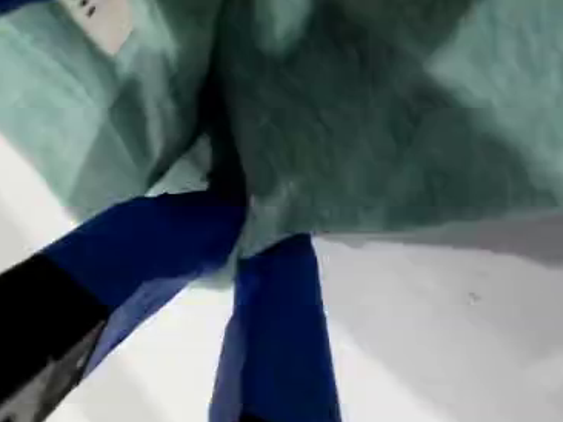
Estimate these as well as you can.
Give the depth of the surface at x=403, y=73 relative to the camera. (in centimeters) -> 11.4
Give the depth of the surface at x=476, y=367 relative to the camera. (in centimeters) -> 13.9
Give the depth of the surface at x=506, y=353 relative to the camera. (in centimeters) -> 13.4
